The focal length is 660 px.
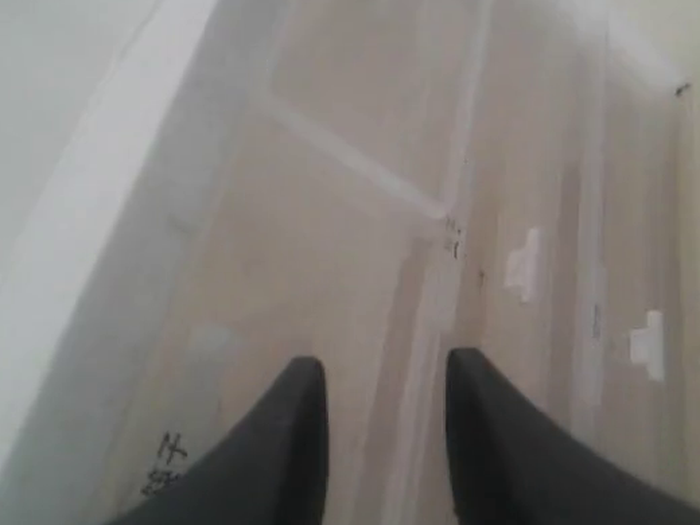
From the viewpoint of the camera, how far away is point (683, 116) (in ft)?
1.165

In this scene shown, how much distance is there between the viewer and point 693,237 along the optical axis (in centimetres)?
31.6

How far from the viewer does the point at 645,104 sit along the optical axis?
0.360 metres

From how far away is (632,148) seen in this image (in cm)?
34.5
